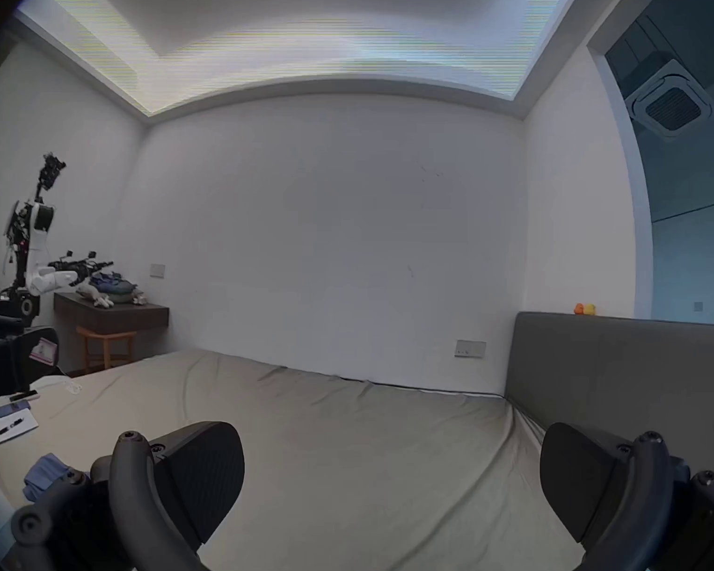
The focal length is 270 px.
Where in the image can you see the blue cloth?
[46,473]

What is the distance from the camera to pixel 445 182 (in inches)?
56.97

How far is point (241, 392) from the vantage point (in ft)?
3.44

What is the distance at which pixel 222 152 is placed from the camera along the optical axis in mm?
1642

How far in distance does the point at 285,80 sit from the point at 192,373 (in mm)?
1907

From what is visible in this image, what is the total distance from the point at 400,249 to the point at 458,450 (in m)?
1.05

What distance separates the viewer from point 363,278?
1.47m

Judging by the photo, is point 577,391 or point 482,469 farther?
point 577,391

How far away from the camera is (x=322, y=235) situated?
1.51 meters

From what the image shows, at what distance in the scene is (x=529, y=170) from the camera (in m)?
1.35

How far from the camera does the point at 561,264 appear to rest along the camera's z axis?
0.98 metres

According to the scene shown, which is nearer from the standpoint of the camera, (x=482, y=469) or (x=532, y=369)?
(x=482, y=469)

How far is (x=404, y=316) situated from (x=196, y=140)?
205.7 cm

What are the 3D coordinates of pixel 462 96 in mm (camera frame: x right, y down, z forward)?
(651, -1279, 1389)

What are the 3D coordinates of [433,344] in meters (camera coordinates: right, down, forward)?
(0.416, 0.328, 1.397)

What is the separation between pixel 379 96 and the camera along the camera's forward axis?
154.5 centimetres

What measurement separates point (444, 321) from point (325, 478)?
41.44 inches

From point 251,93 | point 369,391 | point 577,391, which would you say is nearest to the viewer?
point 577,391
